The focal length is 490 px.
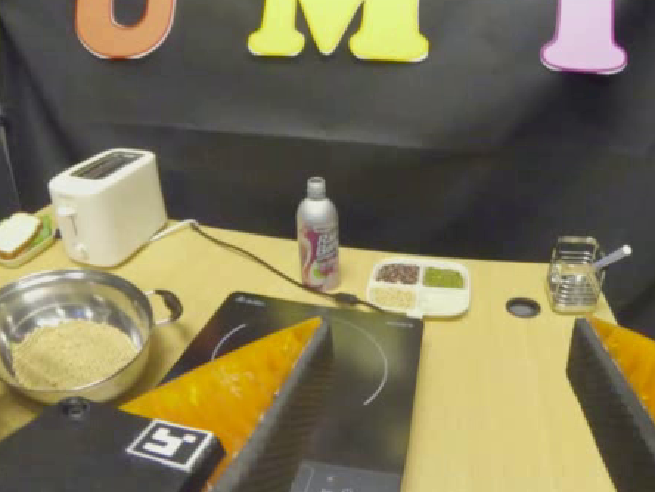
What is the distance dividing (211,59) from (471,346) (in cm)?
76.5

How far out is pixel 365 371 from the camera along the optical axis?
1.765ft

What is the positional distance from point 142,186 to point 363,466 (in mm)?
675

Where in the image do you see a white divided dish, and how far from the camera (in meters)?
(421, 282), 0.759 meters

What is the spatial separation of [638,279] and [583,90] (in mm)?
498

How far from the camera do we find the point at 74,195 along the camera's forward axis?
2.338 ft

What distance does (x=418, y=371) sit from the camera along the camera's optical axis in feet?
1.908

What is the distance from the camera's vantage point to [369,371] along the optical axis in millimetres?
539

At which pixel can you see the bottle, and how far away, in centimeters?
(313, 237), 72.5 centimeters

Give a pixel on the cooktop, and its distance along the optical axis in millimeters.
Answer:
[371, 387], 515 millimeters

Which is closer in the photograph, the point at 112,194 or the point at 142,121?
the point at 112,194

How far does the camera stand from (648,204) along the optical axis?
31.32 inches

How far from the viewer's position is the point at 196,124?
0.954 meters

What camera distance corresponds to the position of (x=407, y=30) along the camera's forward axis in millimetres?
773

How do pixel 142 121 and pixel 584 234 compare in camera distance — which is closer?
pixel 584 234

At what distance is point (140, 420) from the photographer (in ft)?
0.302

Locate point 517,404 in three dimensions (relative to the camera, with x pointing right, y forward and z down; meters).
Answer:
(0.207, 0.510, 0.225)

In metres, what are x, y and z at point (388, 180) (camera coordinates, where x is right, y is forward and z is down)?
(0.119, 0.914, -0.143)

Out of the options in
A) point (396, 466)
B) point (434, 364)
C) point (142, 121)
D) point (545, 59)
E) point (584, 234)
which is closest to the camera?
point (396, 466)

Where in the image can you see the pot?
(62, 333)

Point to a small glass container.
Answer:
(576, 278)

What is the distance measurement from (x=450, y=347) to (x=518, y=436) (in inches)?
7.24
